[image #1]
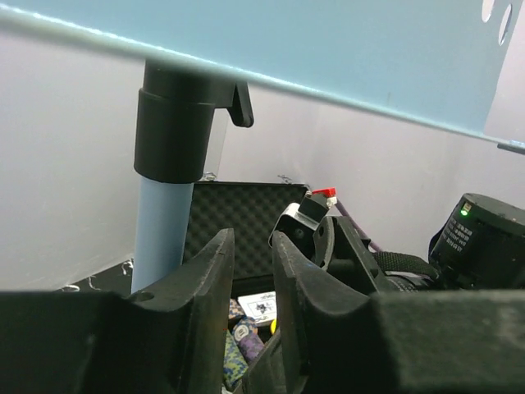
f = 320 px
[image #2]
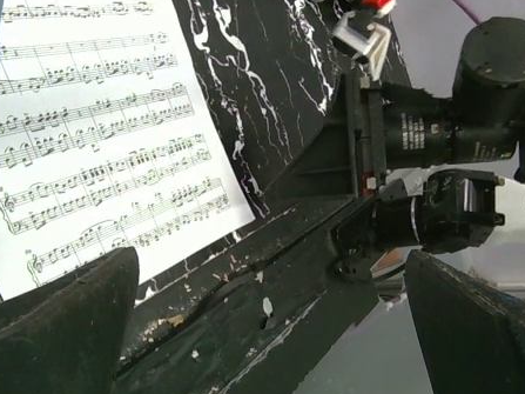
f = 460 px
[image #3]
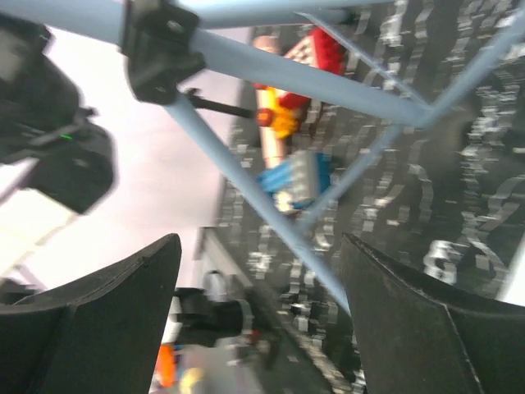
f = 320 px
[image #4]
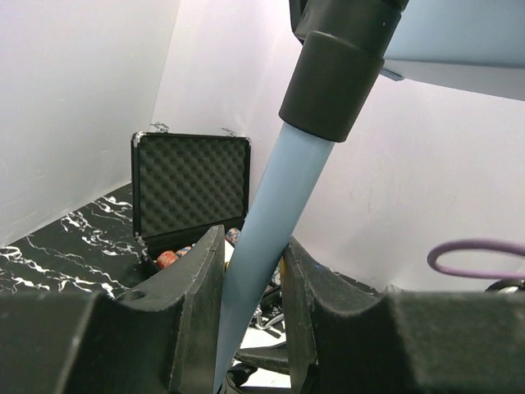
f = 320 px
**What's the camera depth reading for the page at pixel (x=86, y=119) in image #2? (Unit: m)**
0.325

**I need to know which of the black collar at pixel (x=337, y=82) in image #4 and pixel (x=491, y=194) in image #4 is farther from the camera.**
pixel (x=491, y=194) in image #4

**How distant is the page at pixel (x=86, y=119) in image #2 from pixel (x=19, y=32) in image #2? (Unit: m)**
0.066

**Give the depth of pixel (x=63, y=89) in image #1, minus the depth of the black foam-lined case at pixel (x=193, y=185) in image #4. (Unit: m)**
-0.199

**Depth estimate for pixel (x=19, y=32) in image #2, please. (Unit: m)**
0.299

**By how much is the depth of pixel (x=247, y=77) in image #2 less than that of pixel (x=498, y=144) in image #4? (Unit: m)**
0.183

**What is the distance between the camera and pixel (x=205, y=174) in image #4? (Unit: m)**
0.704

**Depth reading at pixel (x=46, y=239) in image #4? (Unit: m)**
0.578

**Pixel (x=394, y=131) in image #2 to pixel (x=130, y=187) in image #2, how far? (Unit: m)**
0.210

